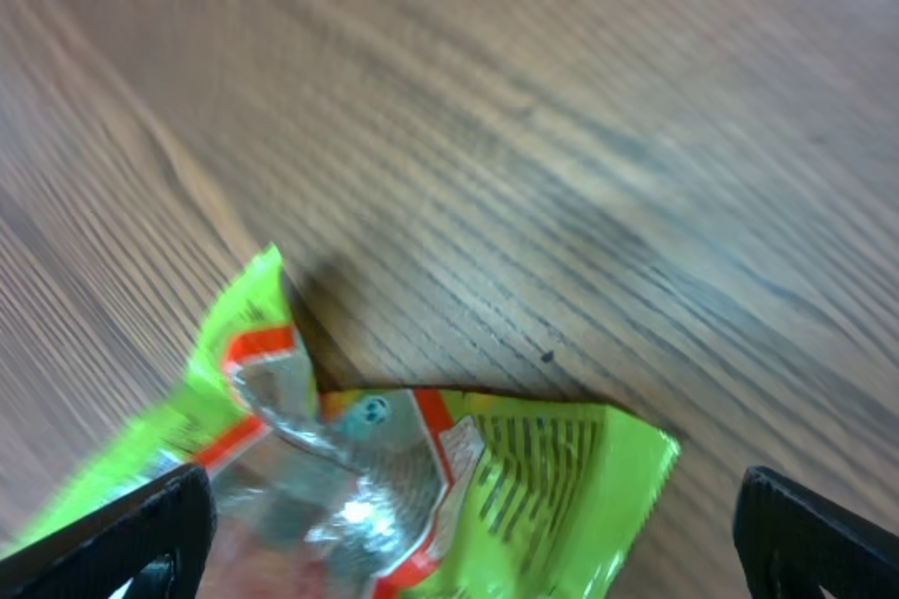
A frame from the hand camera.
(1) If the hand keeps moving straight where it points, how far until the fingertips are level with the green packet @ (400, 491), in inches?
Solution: 2.9
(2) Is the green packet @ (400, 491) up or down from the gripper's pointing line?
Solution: down
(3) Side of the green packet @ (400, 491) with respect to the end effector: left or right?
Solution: left
